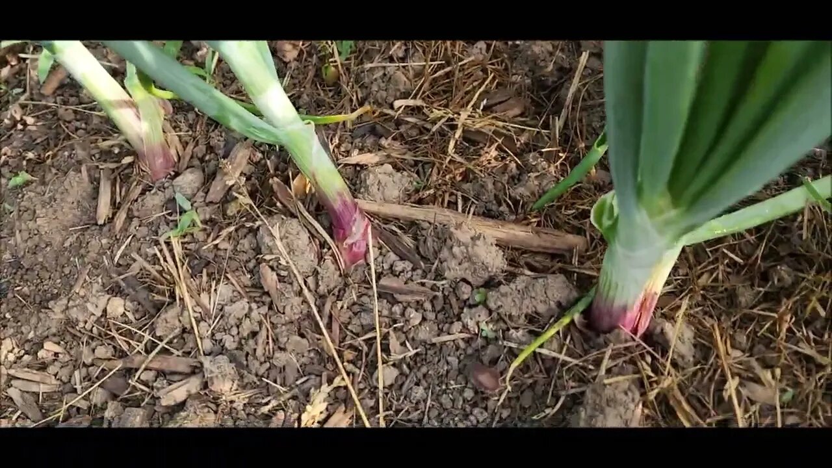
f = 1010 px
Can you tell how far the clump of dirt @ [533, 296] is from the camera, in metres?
0.604 m
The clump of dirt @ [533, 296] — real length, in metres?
0.055 m
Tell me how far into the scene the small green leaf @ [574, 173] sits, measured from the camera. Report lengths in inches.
22.5 in
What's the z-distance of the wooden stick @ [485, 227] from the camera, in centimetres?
62.4 cm
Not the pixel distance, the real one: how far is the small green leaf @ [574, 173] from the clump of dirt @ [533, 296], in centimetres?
8.1 cm
